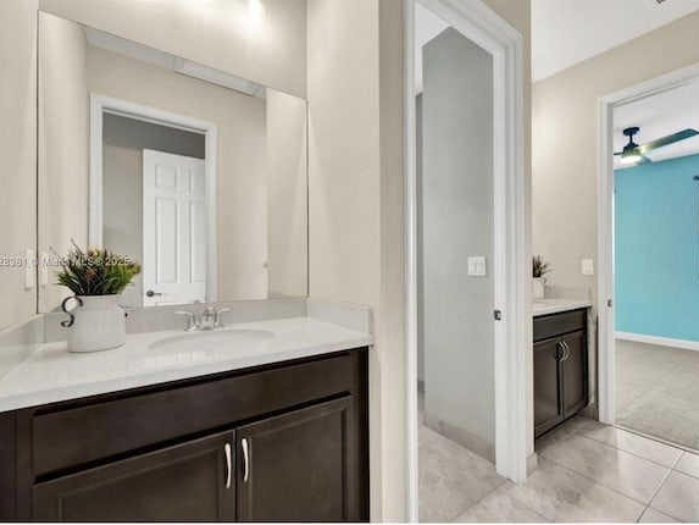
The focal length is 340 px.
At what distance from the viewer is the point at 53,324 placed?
117 cm

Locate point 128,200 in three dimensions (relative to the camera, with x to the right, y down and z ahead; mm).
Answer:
(-885, -248, 1396)

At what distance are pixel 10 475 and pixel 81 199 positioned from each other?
924mm

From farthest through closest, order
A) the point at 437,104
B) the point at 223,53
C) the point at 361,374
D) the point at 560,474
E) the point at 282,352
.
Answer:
the point at 437,104 → the point at 560,474 → the point at 223,53 → the point at 361,374 → the point at 282,352

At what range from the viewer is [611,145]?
2400mm

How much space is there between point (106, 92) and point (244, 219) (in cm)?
70

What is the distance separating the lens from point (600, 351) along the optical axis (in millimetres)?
2373

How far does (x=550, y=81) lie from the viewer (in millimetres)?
2761

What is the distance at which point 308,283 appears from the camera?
167 cm

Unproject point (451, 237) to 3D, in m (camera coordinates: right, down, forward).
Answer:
(0.66, -0.16, 2.16)

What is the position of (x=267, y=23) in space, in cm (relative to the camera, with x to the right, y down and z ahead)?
(-38, -112, 160)

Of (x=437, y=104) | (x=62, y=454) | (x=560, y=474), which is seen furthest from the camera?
(x=437, y=104)

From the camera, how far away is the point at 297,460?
1.08m

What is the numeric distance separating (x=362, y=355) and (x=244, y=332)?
1.65ft

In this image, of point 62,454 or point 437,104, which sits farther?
point 437,104

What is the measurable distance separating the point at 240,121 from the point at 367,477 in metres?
1.63

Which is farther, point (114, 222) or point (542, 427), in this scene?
point (542, 427)

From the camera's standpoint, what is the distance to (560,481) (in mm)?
1712

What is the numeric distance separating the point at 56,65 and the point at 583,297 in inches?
125

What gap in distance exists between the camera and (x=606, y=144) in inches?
93.3

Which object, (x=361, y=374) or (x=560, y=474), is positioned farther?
(x=560, y=474)

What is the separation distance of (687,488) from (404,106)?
2289mm

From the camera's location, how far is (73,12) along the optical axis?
1229mm
